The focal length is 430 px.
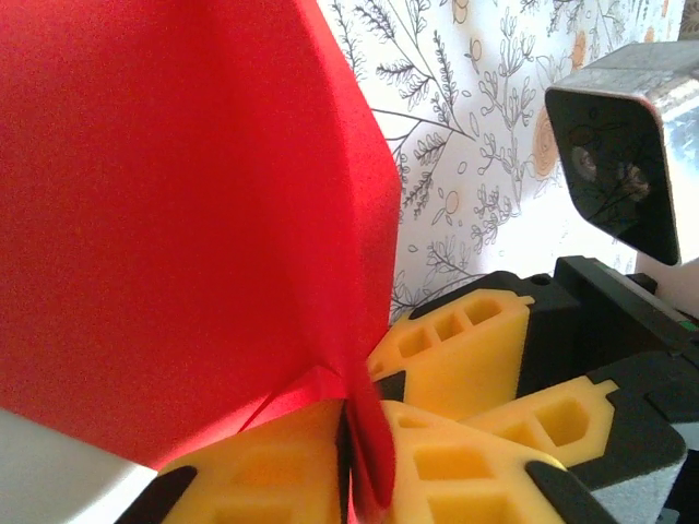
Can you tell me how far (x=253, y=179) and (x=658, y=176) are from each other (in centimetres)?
8.3

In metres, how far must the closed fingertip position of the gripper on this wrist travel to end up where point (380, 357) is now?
0.039

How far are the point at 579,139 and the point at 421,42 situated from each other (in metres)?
0.056

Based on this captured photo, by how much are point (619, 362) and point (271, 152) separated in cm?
9.3

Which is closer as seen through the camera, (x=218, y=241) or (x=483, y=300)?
(x=218, y=241)

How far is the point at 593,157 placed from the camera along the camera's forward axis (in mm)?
104

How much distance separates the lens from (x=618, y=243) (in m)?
0.416

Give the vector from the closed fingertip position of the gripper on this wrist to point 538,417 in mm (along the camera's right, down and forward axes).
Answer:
(40, 1, 2)

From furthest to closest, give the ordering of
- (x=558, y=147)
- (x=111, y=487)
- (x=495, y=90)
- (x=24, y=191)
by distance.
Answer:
(x=495, y=90) > (x=558, y=147) > (x=111, y=487) > (x=24, y=191)

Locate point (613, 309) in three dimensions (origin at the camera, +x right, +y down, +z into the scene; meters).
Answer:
(0.074, 0.013, 0.119)

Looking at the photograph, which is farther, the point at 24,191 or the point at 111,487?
the point at 111,487

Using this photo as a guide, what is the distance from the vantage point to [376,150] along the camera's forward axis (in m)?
0.120

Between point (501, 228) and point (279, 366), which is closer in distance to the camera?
point (279, 366)

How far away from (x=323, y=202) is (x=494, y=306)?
0.069 meters

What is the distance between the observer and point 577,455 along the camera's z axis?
0.084 m

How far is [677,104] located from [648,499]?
0.074 metres

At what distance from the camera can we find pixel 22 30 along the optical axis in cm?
5.9

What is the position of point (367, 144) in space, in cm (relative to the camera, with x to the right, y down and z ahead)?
(0.4, -3.2, 11.7)

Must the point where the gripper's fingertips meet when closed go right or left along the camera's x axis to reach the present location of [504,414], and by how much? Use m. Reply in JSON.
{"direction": "right", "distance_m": 0.033}

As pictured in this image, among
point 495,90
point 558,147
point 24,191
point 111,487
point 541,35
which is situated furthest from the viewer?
point 541,35

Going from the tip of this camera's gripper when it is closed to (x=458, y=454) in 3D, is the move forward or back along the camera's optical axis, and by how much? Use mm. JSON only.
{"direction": "back", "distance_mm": 25}

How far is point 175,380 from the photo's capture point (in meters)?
0.085

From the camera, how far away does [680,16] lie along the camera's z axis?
415 mm

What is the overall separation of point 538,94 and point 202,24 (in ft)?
0.572

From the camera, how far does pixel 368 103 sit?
117 mm

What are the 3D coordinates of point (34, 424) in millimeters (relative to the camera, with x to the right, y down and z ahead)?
(-54, 28, 72)

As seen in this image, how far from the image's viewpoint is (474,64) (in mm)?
153
